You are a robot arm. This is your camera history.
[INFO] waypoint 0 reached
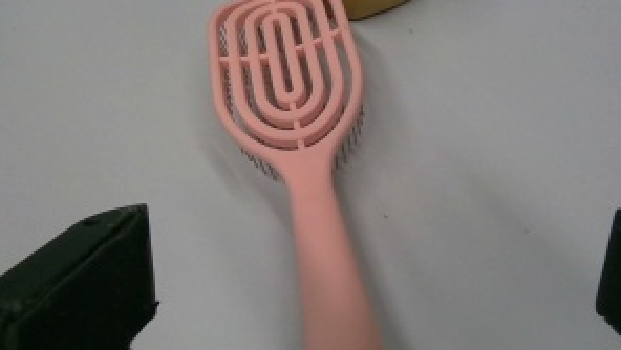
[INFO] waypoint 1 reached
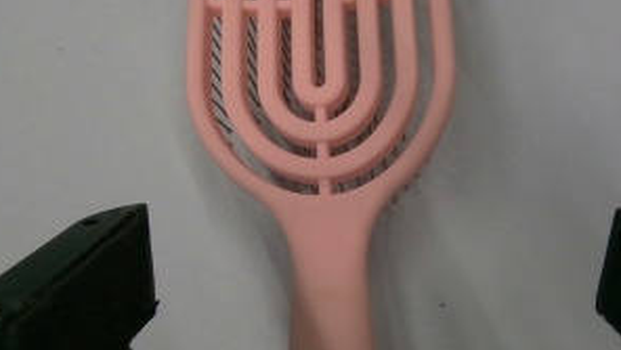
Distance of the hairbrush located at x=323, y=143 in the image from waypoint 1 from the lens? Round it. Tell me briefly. Its depth is about 5 inches.
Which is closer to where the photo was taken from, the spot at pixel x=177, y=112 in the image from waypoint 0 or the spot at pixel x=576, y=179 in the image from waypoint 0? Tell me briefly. The spot at pixel x=576, y=179 in the image from waypoint 0 is closer.
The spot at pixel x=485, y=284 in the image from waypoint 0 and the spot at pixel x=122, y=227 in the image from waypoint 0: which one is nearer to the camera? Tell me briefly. The spot at pixel x=122, y=227 in the image from waypoint 0 is nearer.
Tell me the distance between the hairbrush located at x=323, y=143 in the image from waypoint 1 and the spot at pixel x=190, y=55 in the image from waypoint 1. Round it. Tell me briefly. It's about 2 inches.
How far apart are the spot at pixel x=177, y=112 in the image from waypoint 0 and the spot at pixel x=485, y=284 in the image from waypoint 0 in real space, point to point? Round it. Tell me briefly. My estimate is 7 inches.
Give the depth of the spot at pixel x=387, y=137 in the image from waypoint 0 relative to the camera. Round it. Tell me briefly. Roughly 9 inches from the viewpoint.
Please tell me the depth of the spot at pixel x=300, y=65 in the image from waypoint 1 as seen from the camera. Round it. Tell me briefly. About 5 inches.
